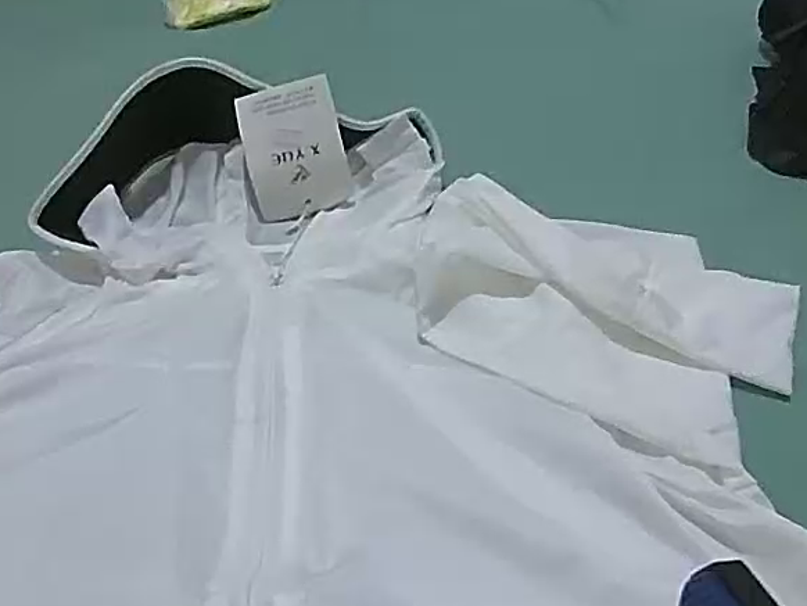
Q1. gripper aperture needed for the paper tag?
A1. 63 mm.

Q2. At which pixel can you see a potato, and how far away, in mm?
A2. I can't spot any potato.

